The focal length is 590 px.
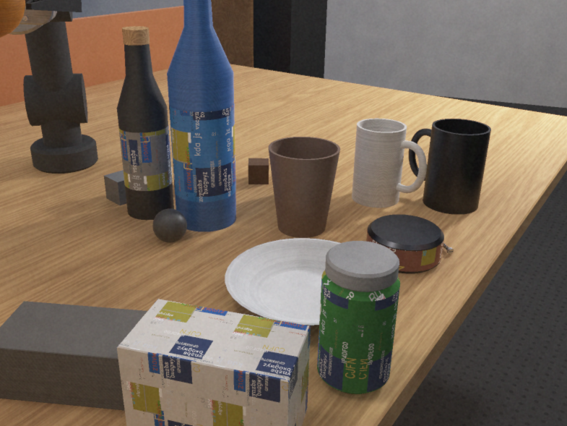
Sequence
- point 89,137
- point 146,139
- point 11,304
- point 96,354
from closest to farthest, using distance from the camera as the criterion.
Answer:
point 96,354, point 11,304, point 146,139, point 89,137

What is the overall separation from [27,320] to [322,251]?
1.011 ft

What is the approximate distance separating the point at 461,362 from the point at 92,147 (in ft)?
3.491

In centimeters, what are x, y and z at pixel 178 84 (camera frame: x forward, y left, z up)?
(65.4, 11.7, 14.2)

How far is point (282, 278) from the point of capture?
0.622m

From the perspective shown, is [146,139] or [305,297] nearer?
[305,297]

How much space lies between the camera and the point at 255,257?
2.070 ft

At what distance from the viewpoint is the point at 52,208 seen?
77.8 centimetres

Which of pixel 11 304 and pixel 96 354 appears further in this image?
pixel 11 304

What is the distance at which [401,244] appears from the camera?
62.8cm

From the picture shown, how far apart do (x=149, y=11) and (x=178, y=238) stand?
0.999 m

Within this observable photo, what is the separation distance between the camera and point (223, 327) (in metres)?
0.416

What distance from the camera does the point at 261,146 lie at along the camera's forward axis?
3.352 ft

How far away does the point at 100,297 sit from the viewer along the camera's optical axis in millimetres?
590

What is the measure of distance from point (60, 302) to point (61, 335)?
0.452 ft

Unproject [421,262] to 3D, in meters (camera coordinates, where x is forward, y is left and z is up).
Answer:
(0.633, -0.148, -0.053)

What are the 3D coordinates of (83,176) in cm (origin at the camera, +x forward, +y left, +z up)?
(88.1, 29.9, 5.4)

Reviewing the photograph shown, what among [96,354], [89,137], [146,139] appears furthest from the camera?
[89,137]

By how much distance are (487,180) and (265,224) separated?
0.368m

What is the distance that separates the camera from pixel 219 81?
655 mm

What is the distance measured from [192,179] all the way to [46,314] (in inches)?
10.42

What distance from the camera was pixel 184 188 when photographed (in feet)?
2.317
